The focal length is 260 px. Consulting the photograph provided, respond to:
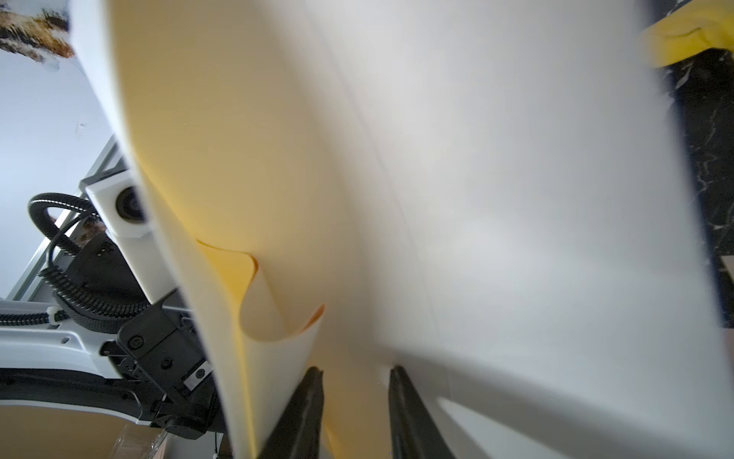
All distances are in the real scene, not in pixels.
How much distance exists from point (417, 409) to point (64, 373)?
0.39m

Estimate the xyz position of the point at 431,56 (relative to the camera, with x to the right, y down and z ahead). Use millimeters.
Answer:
(12, -27, 43)

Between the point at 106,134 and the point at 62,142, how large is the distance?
69mm

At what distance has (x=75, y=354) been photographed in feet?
0.78

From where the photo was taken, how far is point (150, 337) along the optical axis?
0.17 meters

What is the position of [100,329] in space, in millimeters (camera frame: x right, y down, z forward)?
(-203, 72, 203)

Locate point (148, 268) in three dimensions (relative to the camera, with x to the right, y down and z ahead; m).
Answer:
(-0.143, 0.023, 0.177)

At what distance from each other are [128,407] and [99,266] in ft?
0.72

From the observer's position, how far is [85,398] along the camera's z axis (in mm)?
292

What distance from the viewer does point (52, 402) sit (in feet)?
0.94

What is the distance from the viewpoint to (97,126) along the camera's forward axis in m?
0.50

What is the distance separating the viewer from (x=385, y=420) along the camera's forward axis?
10.9 centimetres

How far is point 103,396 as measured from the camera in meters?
0.30

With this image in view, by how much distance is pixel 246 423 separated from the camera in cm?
7.4

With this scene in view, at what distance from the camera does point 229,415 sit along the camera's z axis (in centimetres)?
7.6
